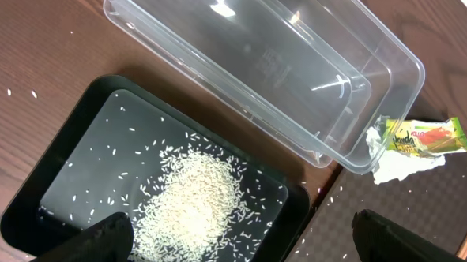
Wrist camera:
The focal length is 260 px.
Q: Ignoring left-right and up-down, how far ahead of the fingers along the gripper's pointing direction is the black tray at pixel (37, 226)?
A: approximately 12.4 cm
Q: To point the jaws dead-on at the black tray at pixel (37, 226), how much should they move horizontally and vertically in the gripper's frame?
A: left by 21.1 cm and down by 13.0 cm
